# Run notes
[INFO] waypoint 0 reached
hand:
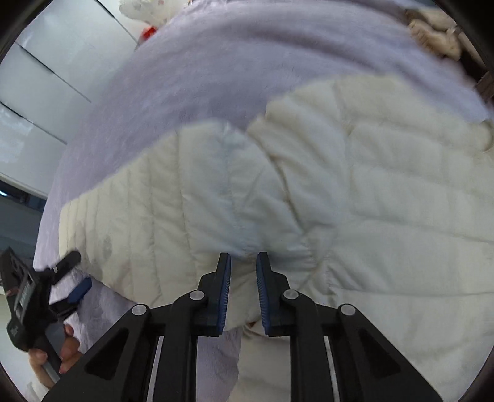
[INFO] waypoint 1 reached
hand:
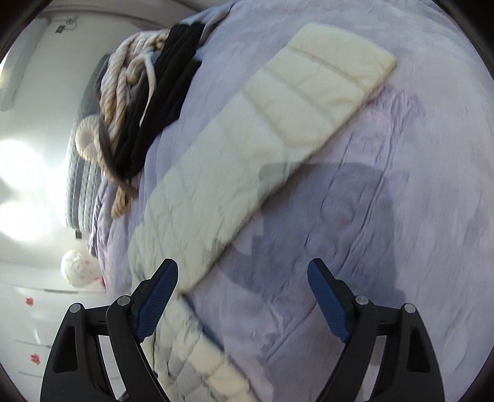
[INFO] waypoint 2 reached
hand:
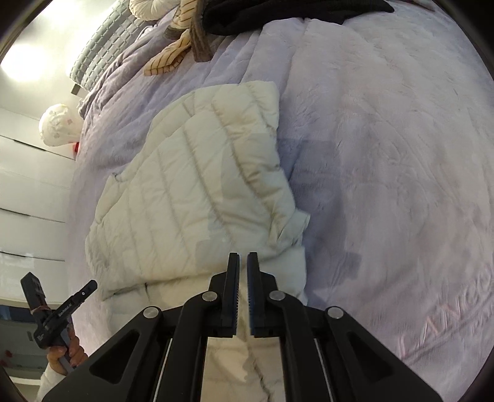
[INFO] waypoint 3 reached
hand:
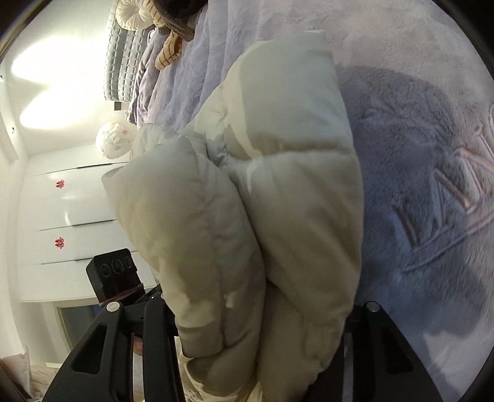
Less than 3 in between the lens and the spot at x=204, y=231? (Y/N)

Y.

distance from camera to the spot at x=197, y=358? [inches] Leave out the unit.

2.4

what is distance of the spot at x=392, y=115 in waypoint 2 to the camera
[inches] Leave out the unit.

4.7

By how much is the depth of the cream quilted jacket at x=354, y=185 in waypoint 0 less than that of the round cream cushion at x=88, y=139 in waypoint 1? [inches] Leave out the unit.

36.1

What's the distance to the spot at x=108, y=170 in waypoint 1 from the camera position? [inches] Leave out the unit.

18.2

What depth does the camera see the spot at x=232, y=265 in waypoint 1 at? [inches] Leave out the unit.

7.9

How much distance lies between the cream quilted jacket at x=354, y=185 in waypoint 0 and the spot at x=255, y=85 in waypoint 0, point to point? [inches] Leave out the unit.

6.9

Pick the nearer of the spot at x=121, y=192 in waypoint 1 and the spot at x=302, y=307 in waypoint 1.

spot at x=302, y=307 in waypoint 1

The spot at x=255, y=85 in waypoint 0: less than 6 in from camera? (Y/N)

N.

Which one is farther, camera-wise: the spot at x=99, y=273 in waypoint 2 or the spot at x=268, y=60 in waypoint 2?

spot at x=99, y=273 in waypoint 2

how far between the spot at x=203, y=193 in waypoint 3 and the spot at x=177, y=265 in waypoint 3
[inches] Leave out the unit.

1.0

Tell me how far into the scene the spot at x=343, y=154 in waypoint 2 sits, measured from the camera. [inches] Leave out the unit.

5.7

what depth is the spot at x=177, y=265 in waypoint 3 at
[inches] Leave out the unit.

2.3

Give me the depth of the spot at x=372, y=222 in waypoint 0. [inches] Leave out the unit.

4.5

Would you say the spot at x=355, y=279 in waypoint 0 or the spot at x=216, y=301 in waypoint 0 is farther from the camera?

spot at x=355, y=279 in waypoint 0

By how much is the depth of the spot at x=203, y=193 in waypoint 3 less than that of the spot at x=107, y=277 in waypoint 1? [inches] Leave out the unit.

43.7

